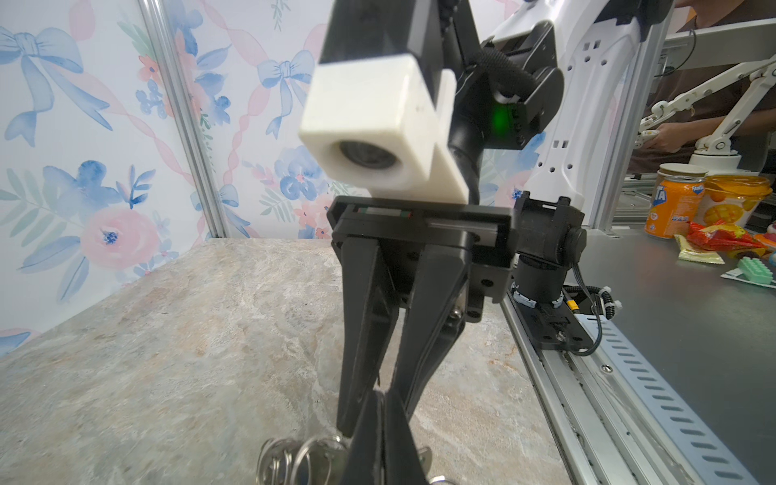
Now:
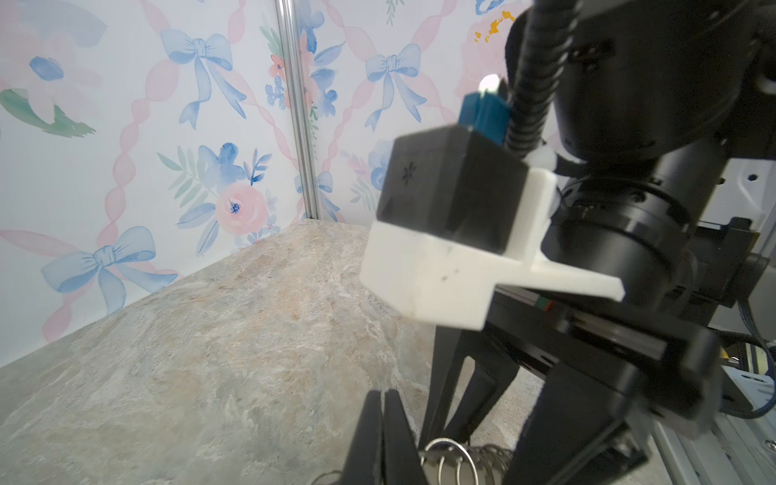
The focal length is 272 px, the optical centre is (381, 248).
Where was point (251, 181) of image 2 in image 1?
[130, 203]
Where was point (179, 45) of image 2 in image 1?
out of view
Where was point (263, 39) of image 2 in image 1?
[125, 37]
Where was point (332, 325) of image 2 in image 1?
[244, 353]
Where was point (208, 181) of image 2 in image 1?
[64, 210]
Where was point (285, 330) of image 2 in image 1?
[187, 370]
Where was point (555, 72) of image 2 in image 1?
moved
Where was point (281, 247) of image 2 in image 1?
[180, 275]
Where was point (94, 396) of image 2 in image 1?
out of view
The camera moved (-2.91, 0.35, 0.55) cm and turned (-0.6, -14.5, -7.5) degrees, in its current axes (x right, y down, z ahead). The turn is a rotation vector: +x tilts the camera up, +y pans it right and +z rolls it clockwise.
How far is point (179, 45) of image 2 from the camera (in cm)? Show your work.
Same point in image 1: out of view, so can't triangulate
Depth by eye ~ 50.8 cm
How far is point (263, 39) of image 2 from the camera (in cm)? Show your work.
Same point in image 1: (125, 37)
Lens distortion: small, but non-square pixels can throw off triangulation
Depth by eye ~ 66.5 cm
